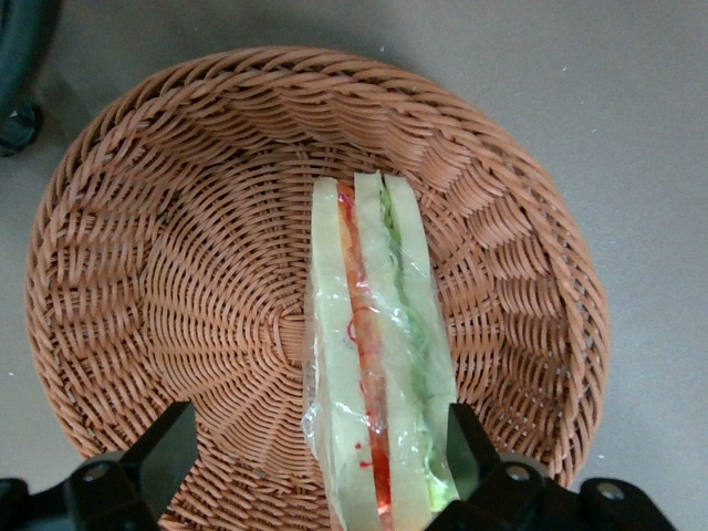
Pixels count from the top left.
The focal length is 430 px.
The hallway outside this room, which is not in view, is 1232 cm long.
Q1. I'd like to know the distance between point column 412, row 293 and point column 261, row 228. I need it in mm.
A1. 102 millimeters.

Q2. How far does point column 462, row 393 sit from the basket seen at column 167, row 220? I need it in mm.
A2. 197 millimeters.

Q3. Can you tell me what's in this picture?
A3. A sandwich in clear wrapping lies in a brown wicker basket on a plain grey surface, with dark gripper fingers reaching in from the bottom edge.

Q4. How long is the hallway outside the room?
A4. The hallway is 1232 cm long.

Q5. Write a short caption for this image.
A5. A gripper hovers over a wrapped sandwich in a wicker basket.

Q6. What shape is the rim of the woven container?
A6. Round

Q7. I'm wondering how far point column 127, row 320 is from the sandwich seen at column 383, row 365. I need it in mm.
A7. 184 millimeters.

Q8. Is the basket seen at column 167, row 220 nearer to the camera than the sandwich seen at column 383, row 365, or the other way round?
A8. The sandwich.

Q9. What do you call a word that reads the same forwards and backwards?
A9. A palindrome

